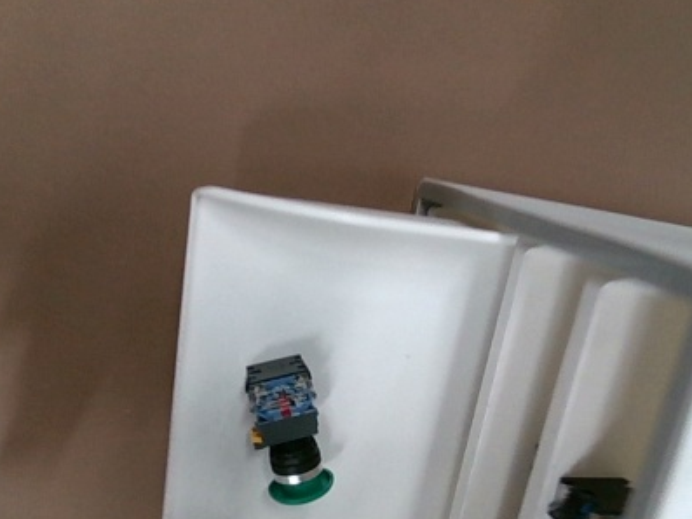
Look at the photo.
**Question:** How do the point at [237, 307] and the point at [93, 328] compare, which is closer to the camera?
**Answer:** point at [237, 307]

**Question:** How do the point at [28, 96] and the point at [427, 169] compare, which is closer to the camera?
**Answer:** point at [28, 96]

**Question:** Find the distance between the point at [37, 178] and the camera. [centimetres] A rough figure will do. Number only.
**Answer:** 41

